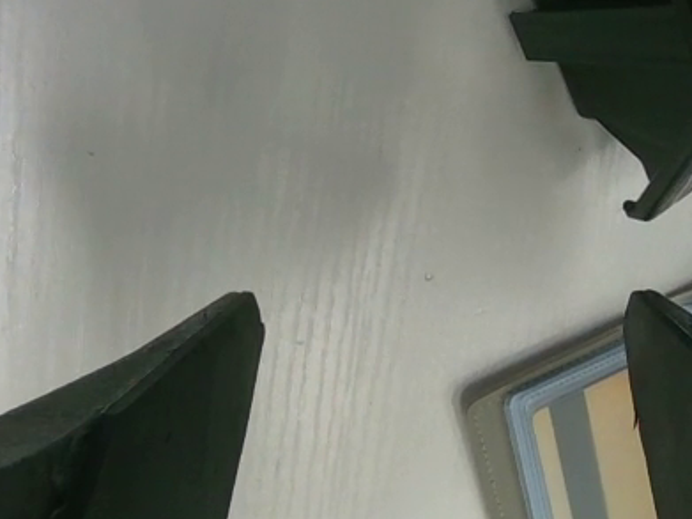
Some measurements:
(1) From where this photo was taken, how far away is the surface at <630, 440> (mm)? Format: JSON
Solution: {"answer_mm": 241}
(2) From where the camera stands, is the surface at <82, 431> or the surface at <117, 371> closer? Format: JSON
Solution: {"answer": "surface at <82, 431>"}
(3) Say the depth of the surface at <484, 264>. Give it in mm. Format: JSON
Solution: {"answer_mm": 223}
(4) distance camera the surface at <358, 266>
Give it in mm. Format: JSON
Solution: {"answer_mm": 212}
